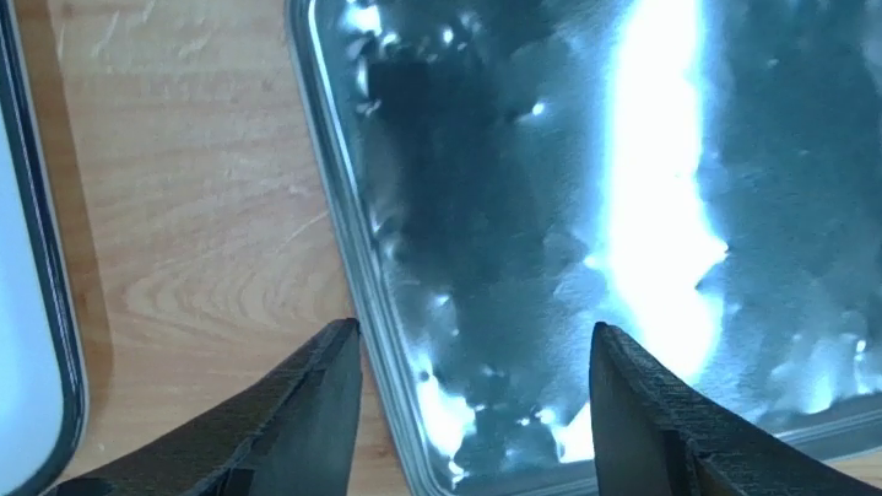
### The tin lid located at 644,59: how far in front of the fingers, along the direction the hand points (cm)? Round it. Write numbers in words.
ten centimetres

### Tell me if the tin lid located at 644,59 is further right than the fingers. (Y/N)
Y

